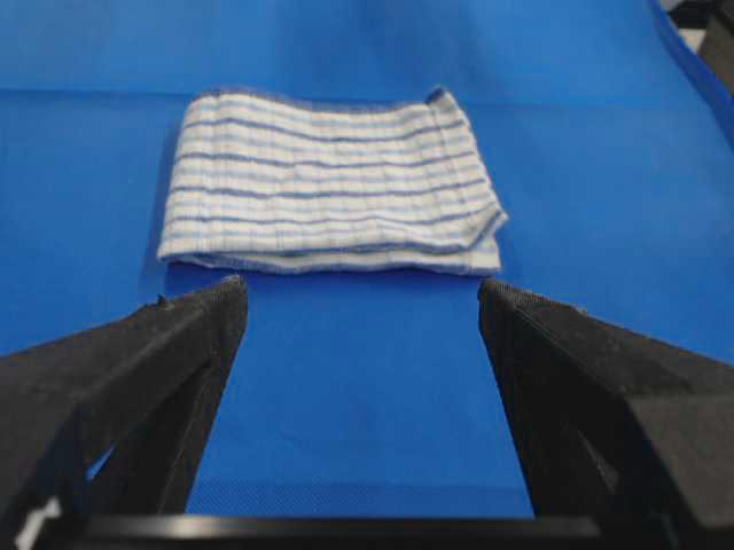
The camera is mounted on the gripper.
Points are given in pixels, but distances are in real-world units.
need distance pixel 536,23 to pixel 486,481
43.2 centimetres

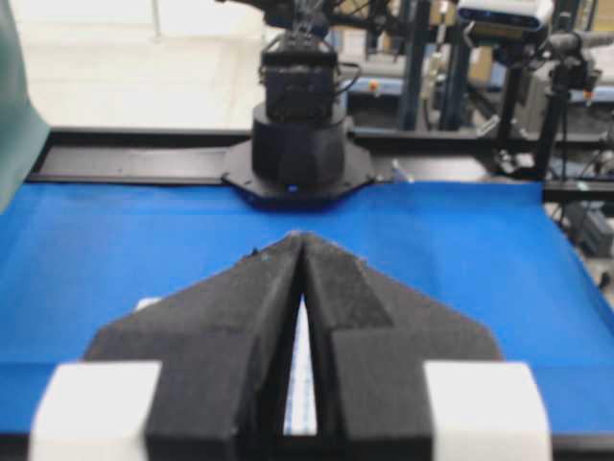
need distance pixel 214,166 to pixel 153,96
328.9 centimetres

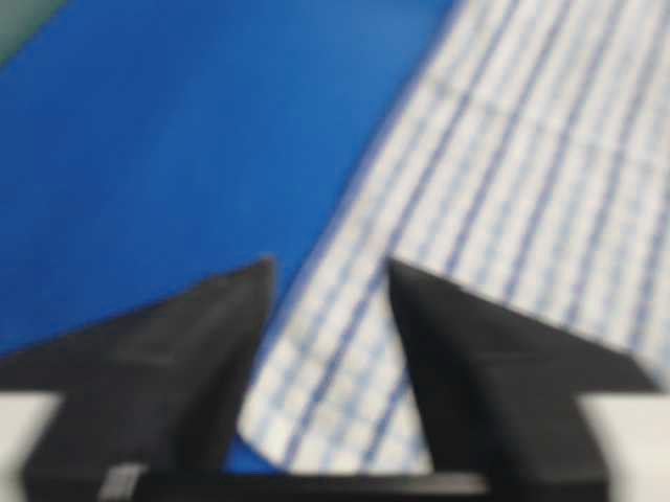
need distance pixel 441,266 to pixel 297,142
9.4 centimetres

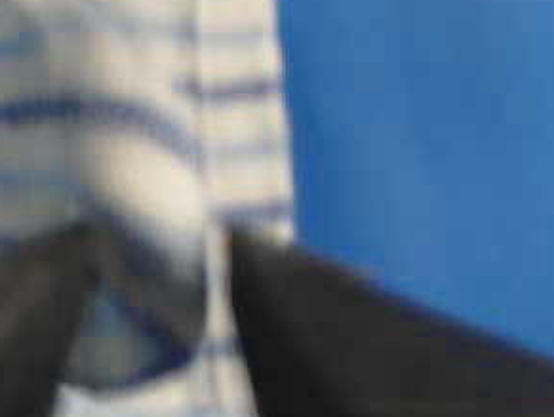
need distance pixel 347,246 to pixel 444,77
5.0 centimetres

